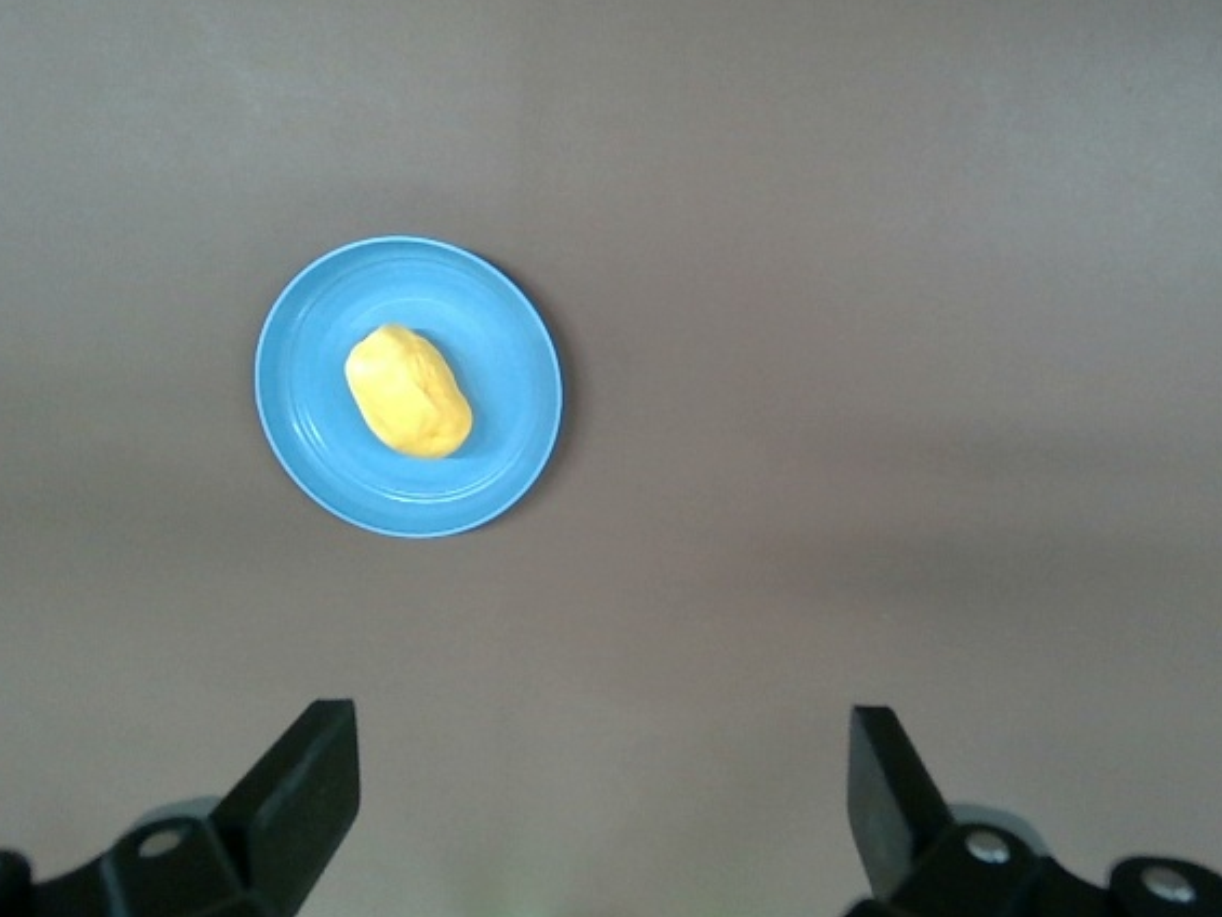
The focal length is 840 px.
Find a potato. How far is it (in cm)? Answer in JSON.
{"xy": [409, 392], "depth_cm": 51.4}
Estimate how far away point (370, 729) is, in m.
0.62
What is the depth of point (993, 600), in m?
0.60
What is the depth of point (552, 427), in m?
0.55
